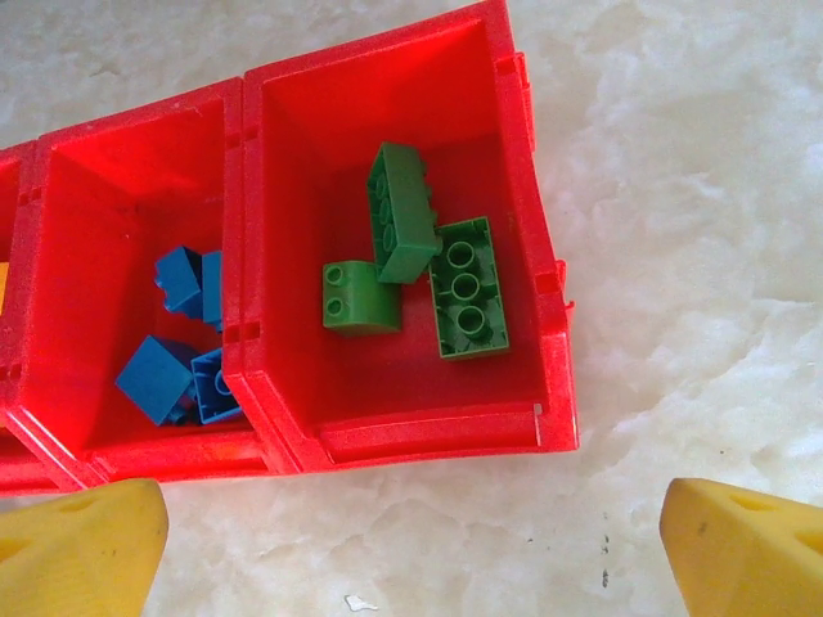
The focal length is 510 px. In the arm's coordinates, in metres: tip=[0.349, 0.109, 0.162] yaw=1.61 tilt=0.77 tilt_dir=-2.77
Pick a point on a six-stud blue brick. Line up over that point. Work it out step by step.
Six-stud blue brick: at (158, 379)
Going straight down, the gripper lands at: (510, 472)
Offset right in the image ≈ -0.170 m
Offset up in the image ≈ 0.045 m
Image right, in the arm's axes = (cos(yaw), sin(yaw)) = (cos(1.61), sin(1.61)) = (-0.039, 0.999)
Image up, in the arm's axes = (-sin(yaw), cos(yaw)) = (-0.999, -0.039)
Move = offset right × image right + offset up × image up = -0.170 × (-0.039, 0.999) + 0.045 × (-0.999, -0.039) = (-0.038, -0.172) m
Goal = tip + move = (0.349, 0.109) + (-0.038, -0.172) = (0.311, -0.063) m
Length of the move = √((-0.038)² + (-0.172)²) = 0.176 m
Lined up to begin with (within 0.02 m)? 0.176 ≥ 0.02, so no
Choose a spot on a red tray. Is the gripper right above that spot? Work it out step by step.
Red tray: at (250, 166)
Going straight down, the gripper lands at: (510, 472)
Offset right in the image ≈ -0.094 m
Offset up in the image ≈ 0.128 m
Image right, in the arm's axes = (cos(yaw), sin(yaw)) = (cos(1.61), sin(1.61)) = (-0.039, 0.999)
Image up, in the arm's axes = (-sin(yaw), cos(yaw)) = (-0.999, -0.039)
Move = offset right × image right + offset up × image up = -0.094 × (-0.039, 0.999) + 0.128 × (-0.999, -0.039) = (-0.124, -0.099) m
Goal = tip + move = (0.349, 0.109) + (-0.124, -0.099) = (0.225, 0.010) m
Length of the move = √((-0.124)² + (-0.099)²) = 0.159 m
Lined up (within 0.02 m)? 0.159 ≥ 0.02, so no
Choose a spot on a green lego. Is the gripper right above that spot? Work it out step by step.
Green lego: at (467, 296)
Going straight down, the gripper lands at: (510, 472)
Offset right in the image ≈ -0.014 m
Offset up in the image ≈ 0.081 m
Image right, in the arm's axes = (cos(yaw), sin(yaw)) = (cos(1.61), sin(1.61)) = (-0.039, 0.999)
Image up, in the arm's axes = (-sin(yaw), cos(yaw)) = (-0.999, -0.039)
Move = offset right × image right + offset up × image up = -0.014 × (-0.039, 0.999) + 0.081 × (-0.999, -0.039) = (-0.080, -0.017) m
Goal = tip + move = (0.349, 0.109) + (-0.080, -0.017) = (0.269, 0.092) m
Length of the move = √((-0.080)² + (-0.017)²) = 0.082 m
Lined up (within 0.02 m)? 0.082 ≥ 0.02, so no
